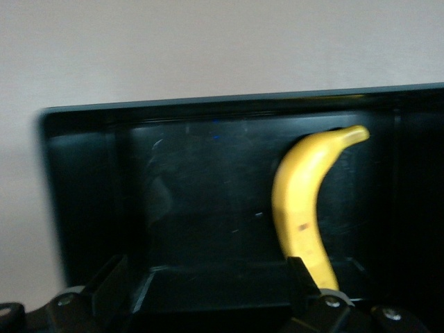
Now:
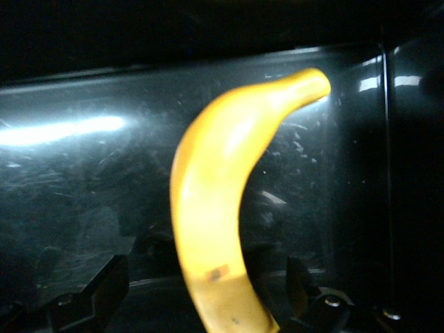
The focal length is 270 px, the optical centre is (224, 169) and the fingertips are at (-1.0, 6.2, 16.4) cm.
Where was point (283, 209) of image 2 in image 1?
[332, 197]
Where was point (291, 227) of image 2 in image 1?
[336, 208]
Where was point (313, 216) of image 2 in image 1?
[349, 202]
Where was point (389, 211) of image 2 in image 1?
[392, 203]
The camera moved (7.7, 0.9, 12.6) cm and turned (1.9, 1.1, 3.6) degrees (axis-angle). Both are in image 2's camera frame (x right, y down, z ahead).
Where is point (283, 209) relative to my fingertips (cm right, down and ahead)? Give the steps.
In image 1: (332, 197)
Lens distortion: small
Corrected for the turn = (332, 197) rotated by (-1.9, -1.1, -3.6) degrees = (328, 199)
Disparity in x = 328 - 283 = 45 px
Pixels from centre = 328 - 224 = 104 px
Depth = (focal length * move right - pixels from centre * move ahead) / disparity = (270 * 7.7 - 104 * 12.6) / 45 = (2079 - 1310.4) / 45 = 768.6 / 45 = 17.1 cm
Right of the camera = (x - centre x) * depth / focal length = (283 - 224) * 17.1 / 270 = 3.7 cm
Down from the camera = (y - centre y) * depth / focal length = (209 - 169) * 17.1 / 270 = 2.5 cm
Offset = (right, down, depth) - fingertips = (3.7, 2.5, 17.1) - (-1.0, 6.2, 16.4) = (4.7, -3.7, 0.7) cm
Between the fingers? no
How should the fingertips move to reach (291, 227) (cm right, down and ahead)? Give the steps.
In image 1: (336, 208)
Lens distortion: small
Corrected for the turn = (336, 208) rotated by (-1.9, -1.1, -3.6) degrees = (333, 210)
Disparity in x = 333 - 291 = 42 px
Pixels from centre = 333 - 224 = 109 px
Depth = (focal length * move right - pixels from centre * move ahead) / disparity = (270 * 7.7 - 109 * 12.6) / 42 = (2079 - 1373.4) / 42 = 705.6 / 42 = 16.8 cm
Right of the camera = (x - centre x) * depth / focal length = (291 - 224) * 16.8 / 270 = 4.2 cm
Down from the camera = (y - centre y) * depth / focal length = (227 - 169) * 16.8 / 270 = 3.6 cm
Offset = (right, down, depth) - fingertips = (4.2, 3.6, 16.8) - (-1.0, 6.2, 16.4) = (5.2, -2.6, 0.4) cm
Between the fingers? no
